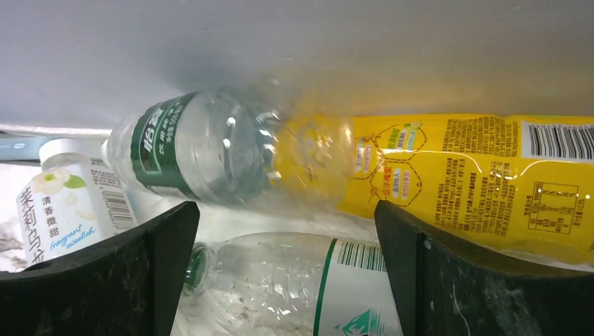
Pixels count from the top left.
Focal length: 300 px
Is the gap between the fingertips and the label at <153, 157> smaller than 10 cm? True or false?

true

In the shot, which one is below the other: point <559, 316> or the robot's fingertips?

point <559, 316>

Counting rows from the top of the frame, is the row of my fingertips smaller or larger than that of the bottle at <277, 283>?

smaller

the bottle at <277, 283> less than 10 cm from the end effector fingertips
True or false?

true

